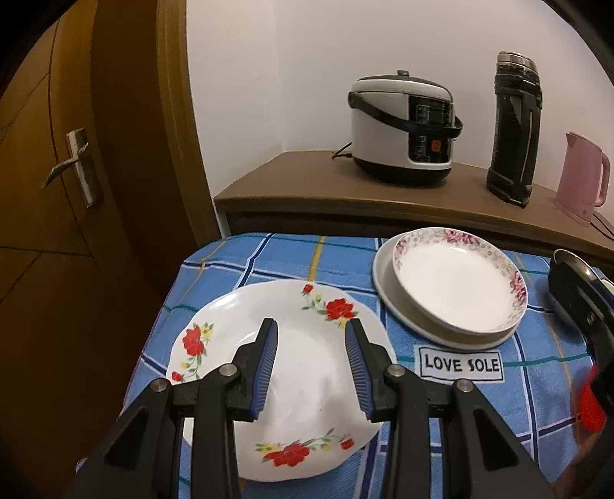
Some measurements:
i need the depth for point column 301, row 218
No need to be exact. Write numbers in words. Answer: Thirty-nine centimetres
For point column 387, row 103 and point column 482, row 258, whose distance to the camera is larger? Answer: Point column 387, row 103
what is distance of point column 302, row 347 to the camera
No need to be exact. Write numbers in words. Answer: Twenty centimetres
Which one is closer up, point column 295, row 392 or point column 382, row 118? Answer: Point column 295, row 392
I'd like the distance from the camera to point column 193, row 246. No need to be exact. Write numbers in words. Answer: Thirty-seven centimetres
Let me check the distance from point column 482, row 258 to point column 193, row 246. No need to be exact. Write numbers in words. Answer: Forty-four centimetres
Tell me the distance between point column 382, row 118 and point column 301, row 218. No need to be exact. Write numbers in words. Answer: Twenty-two centimetres
